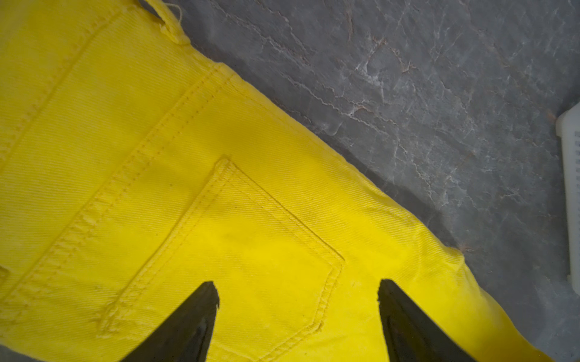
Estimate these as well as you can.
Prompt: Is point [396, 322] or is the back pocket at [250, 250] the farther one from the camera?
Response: The farther one is the back pocket at [250, 250].

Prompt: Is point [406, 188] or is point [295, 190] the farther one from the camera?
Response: The farther one is point [406, 188].

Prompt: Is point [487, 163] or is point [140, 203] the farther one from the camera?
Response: The farther one is point [487, 163].

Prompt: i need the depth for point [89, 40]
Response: 9.3 cm.

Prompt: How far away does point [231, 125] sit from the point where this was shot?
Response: Looks like 12.3 cm.

